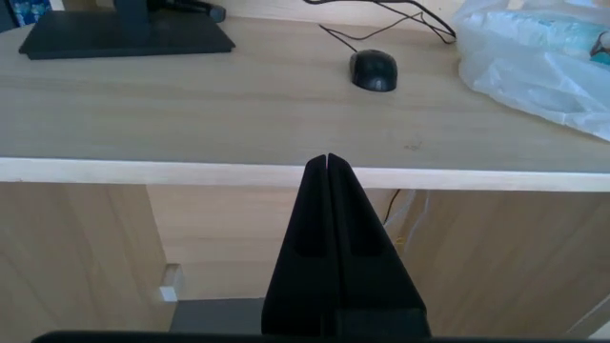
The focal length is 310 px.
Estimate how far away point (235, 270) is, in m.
1.003
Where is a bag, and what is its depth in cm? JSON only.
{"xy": [535, 43], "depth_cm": 31.5}
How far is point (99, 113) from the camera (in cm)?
27.6
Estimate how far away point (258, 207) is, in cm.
84.4
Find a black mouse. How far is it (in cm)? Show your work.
Location: (374, 68)
Edges: (351, 70), (396, 70)
Apparent span = 396 - 351 = 45 px
Physical span ≈ 5.1 cm
Distance from the camera = focal length × physical span / apparent span = 310 × 5.1 / 45 = 35.1 cm
